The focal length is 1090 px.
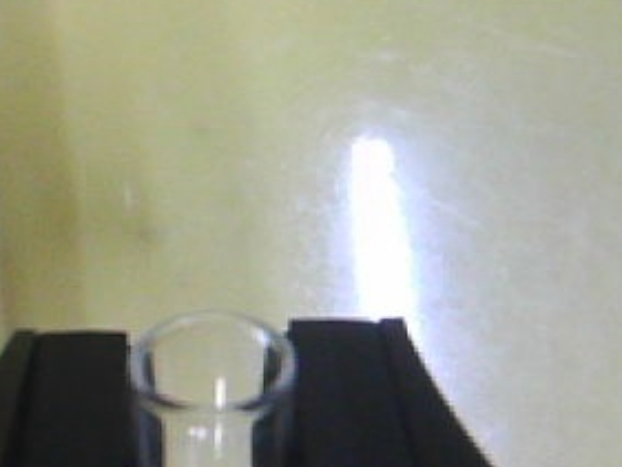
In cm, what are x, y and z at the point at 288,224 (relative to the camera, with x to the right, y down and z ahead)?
(-0.4, -0.1, 18.7)

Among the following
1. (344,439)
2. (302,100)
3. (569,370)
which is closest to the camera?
(344,439)

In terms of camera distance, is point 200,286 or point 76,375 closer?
point 76,375

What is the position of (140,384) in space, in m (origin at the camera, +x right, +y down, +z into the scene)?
(-0.016, 0.014, 0.104)

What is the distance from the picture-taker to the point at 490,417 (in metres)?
0.202

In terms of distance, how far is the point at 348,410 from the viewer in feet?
0.317

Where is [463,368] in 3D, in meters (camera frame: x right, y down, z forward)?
(0.027, 0.023, 0.198)

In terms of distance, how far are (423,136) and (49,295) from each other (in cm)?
7.0

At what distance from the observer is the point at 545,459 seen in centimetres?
20.6

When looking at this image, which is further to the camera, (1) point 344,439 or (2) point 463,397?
(2) point 463,397

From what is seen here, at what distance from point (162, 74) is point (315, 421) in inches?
3.77

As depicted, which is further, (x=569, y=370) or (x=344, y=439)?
(x=569, y=370)

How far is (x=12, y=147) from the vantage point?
0.171 meters

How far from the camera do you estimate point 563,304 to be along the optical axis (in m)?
0.204

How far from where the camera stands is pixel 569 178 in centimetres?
20.1

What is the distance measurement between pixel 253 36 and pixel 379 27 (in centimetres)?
2.2

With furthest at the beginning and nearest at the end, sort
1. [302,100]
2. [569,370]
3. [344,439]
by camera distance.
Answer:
[569,370]
[302,100]
[344,439]

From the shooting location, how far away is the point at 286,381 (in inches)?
3.98

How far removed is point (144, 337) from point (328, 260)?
0.081 metres

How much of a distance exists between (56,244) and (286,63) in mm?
49

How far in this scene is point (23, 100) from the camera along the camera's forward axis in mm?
170

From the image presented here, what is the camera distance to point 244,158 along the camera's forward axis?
18.4 centimetres

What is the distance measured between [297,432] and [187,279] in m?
0.090
